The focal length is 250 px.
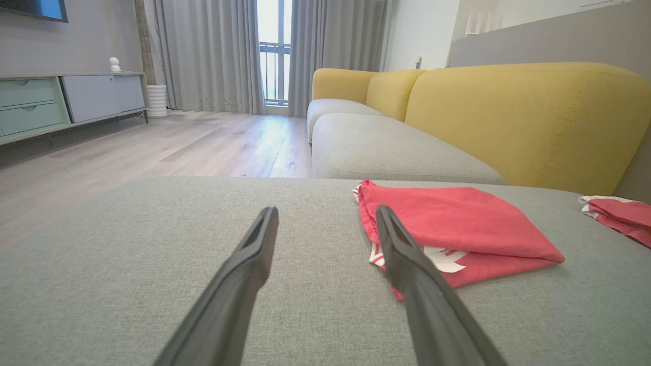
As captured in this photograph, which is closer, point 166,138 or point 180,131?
point 166,138

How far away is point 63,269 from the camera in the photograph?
0.233m

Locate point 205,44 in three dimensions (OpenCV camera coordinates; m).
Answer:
(-1.604, -1.988, 3.248)

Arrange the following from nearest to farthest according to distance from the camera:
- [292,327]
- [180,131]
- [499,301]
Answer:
[292,327] → [499,301] → [180,131]

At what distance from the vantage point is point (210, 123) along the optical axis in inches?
108.38

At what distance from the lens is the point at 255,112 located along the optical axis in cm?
363.8

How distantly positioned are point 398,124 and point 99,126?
277.7 cm

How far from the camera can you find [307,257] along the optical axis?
264 millimetres

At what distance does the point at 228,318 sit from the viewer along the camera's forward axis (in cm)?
6.1

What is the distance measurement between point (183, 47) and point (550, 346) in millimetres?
4227

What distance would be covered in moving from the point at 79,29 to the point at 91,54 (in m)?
0.213

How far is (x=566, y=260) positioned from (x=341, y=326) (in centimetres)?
29.5

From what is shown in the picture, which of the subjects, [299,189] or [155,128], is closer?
[299,189]

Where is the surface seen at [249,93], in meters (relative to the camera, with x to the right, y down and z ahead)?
(-1.079, -1.439, 3.535)

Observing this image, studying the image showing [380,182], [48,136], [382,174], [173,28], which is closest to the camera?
[380,182]

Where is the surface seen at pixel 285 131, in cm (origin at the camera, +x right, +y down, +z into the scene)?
(-43.3, -67.8, 270.1)

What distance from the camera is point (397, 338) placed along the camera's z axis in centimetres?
19.4

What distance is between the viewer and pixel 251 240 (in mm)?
87

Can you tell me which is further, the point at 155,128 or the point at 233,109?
the point at 233,109

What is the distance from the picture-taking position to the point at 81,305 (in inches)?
7.81

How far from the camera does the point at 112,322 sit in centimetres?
18.8

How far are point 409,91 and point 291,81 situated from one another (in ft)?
7.531

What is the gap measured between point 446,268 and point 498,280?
61 millimetres
